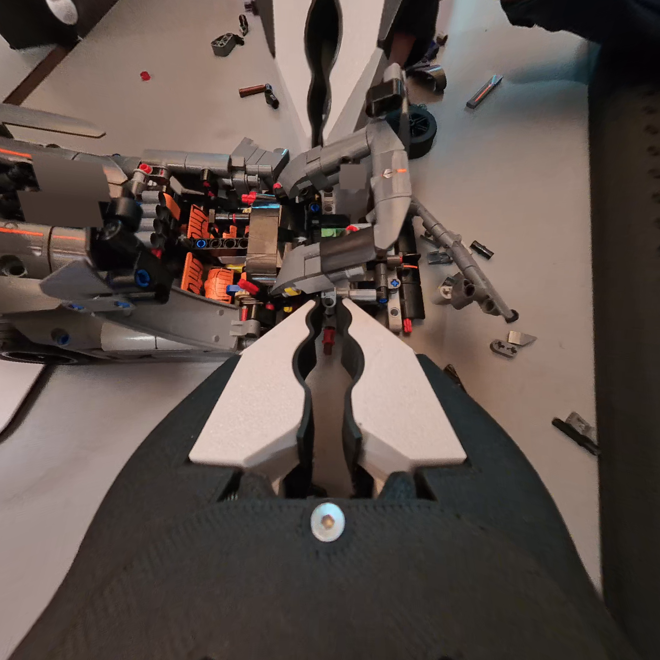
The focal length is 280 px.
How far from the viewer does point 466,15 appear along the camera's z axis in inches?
11.35

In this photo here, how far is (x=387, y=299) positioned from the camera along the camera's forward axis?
167 millimetres

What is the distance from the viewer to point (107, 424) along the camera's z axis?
16.2 cm

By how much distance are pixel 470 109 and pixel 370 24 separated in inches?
6.47

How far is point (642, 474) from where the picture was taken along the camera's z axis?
5.27 inches

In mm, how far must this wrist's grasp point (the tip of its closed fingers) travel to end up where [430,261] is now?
84

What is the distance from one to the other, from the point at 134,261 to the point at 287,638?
9.1 centimetres

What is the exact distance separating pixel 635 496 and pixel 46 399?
321 millimetres

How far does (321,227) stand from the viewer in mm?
158

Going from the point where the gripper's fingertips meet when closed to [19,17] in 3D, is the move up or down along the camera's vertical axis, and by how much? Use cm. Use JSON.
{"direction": "up", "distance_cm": 28.6}

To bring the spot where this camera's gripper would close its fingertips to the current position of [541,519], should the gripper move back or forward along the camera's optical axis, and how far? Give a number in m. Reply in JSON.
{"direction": "back", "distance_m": 0.099}

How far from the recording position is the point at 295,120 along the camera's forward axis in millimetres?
157

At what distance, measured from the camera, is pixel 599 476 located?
0.15 meters

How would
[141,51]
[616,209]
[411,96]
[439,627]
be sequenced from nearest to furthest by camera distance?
[439,627] → [616,209] → [411,96] → [141,51]

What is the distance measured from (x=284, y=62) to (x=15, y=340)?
0.20 m

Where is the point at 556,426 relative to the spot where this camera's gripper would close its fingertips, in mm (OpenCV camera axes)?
(126, 69, 2)

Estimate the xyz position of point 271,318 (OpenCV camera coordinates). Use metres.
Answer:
(-0.031, -0.006, 0.148)

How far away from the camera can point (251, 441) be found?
67mm

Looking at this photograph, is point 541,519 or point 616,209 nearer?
point 541,519

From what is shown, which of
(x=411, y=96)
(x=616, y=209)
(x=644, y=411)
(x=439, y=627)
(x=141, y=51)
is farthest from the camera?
(x=141, y=51)

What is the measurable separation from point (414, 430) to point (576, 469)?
14.5 centimetres

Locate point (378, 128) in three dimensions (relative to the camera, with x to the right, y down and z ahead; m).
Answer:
(0.022, -0.090, 0.124)

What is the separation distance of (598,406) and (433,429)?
15.4 cm

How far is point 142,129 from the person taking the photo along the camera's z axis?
24.4 centimetres

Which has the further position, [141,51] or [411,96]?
[141,51]

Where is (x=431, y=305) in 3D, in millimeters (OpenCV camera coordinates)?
(67, -16, 182)

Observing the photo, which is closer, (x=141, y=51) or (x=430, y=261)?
(x=430, y=261)
